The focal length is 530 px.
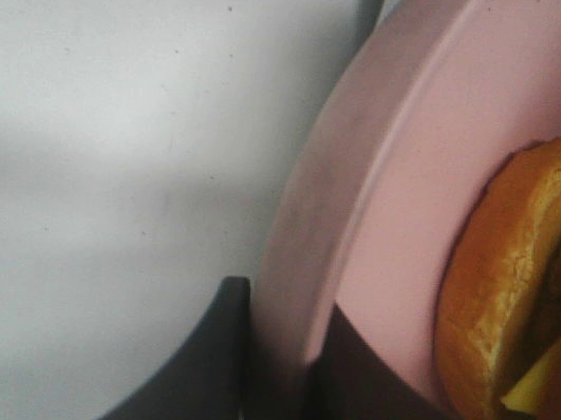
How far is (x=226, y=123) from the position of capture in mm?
175

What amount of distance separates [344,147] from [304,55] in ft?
0.366

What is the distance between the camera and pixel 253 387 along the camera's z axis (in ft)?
0.302

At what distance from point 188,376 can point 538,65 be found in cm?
12.7

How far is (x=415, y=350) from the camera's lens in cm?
15.5

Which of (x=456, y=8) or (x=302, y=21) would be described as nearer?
(x=456, y=8)

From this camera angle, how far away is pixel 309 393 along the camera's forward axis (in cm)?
8.4

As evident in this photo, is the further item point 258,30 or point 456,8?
point 258,30

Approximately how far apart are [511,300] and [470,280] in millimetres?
12

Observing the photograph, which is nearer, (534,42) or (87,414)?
(534,42)

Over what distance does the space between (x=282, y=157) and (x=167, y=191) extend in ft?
0.154

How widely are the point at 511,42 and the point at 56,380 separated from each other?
6.45 inches

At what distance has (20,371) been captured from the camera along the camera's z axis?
0.158 meters

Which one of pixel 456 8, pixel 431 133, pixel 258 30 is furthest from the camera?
pixel 258 30

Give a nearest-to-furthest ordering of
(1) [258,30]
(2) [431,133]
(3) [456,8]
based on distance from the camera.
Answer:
(3) [456,8], (2) [431,133], (1) [258,30]

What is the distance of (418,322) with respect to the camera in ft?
0.506

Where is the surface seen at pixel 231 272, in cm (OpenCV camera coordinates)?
(-1.8, 2.3, 19.6)

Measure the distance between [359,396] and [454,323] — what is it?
0.084m

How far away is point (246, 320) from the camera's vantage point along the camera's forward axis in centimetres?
9.8

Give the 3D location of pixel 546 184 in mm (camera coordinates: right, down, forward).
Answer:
(73, -7, 147)

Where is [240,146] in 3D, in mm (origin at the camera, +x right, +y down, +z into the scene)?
(-14, -22, 181)

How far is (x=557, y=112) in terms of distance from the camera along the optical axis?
6.23 inches

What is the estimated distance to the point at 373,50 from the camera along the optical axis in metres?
0.092
